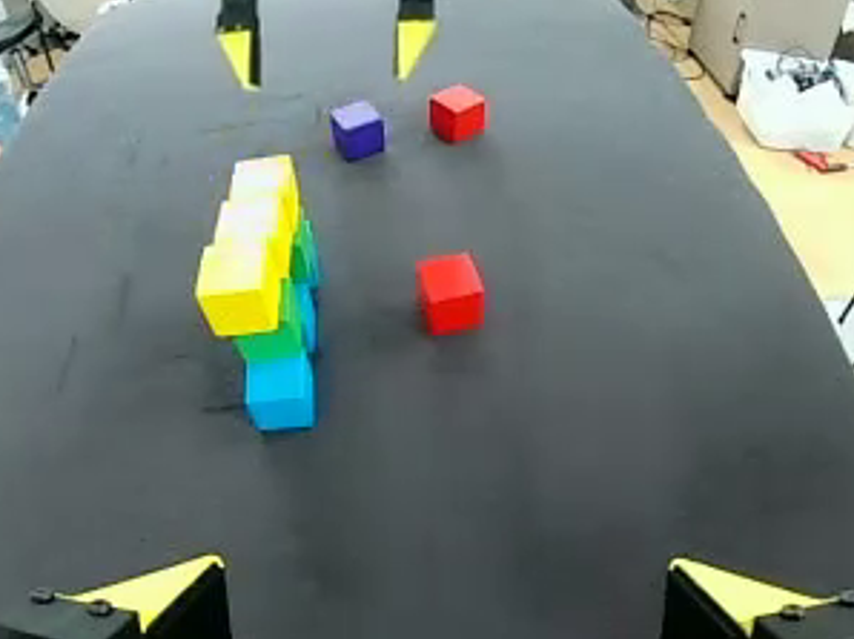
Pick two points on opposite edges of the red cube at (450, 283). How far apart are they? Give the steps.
Actual span ≈ 4.1 cm
Edges: (446, 257), (458, 331)
Span in pixels = √((458 - 446)² + (331 - 257)²) = 75 px
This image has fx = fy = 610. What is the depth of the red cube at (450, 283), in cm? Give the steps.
Depth = focal length · actual span / span in pixels = 610 · 4.1 / 75 = 33.3 cm
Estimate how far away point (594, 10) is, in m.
0.599
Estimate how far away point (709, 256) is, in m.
0.381
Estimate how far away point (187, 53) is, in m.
0.554
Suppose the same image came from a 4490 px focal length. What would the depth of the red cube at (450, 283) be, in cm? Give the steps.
Depth = focal length · actual span / span in pixels = 4490 · 4.1 / 75 = 245.5 cm
